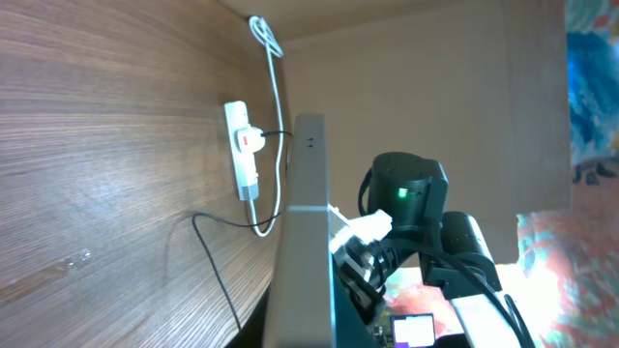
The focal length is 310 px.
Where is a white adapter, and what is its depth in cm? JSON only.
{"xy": [246, 136], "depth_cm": 61.5}
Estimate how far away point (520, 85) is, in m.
0.847
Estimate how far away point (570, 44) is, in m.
2.033
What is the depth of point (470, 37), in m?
0.867
